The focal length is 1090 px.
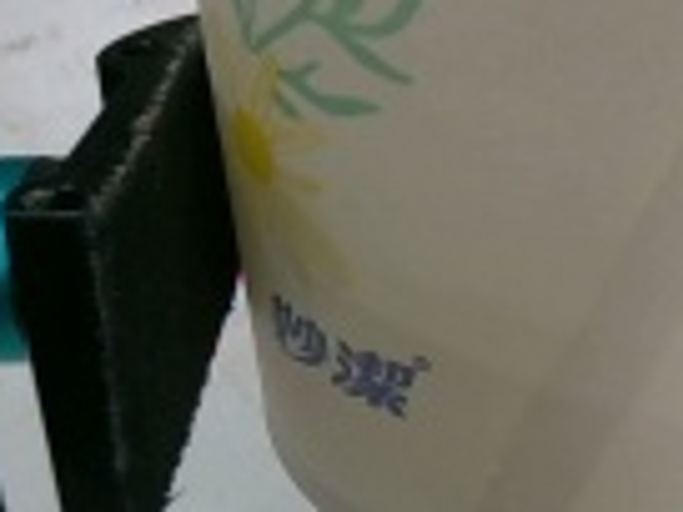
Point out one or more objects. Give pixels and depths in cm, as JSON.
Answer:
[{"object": "white paper cup", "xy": [580, 27], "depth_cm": 6.5}]

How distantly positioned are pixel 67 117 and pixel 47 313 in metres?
0.210

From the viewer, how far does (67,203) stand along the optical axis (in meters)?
0.077

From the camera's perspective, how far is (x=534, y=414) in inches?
3.35

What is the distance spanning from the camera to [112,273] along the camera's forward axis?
7.8 centimetres

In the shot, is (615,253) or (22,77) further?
(22,77)

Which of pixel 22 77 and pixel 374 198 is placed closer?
pixel 374 198

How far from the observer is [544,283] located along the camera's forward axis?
0.255 feet

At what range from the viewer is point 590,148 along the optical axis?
7.0cm

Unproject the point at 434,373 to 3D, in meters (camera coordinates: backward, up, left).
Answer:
(-0.086, -0.009, -0.007)

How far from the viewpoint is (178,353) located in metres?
0.090

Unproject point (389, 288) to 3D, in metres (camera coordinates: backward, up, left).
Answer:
(-0.083, -0.002, -0.004)

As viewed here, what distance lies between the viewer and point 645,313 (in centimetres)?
7.9

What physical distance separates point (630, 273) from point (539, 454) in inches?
0.73

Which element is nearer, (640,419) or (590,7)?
(590,7)

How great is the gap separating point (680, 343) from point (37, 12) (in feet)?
0.898

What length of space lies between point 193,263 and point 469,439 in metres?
0.027

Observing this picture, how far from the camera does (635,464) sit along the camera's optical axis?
0.287 feet
